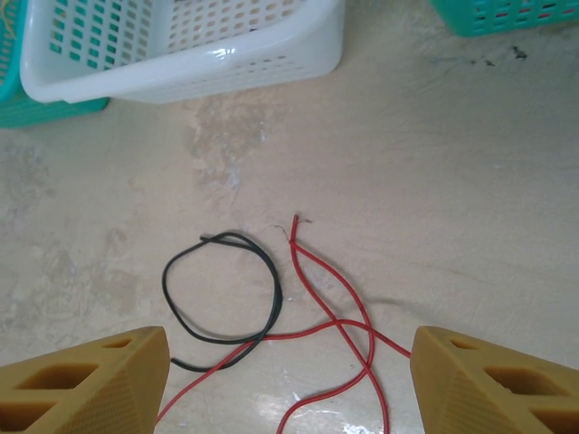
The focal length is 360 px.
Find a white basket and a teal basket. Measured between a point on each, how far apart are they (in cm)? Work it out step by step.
White basket: at (137, 50), depth ≈ 33.9 cm
Teal basket: at (21, 112), depth ≈ 37.6 cm
Gap in the image plane ≈ 14.9 cm
Depth gap = 37.6 - 33.9 = 3.7 cm
Distance = √(gap in the image plane² + depth gap²) = √(14.9² + 3.7²) = 15.4 cm
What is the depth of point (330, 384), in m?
0.24
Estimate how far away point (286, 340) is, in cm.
26.1
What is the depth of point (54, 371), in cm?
7.2
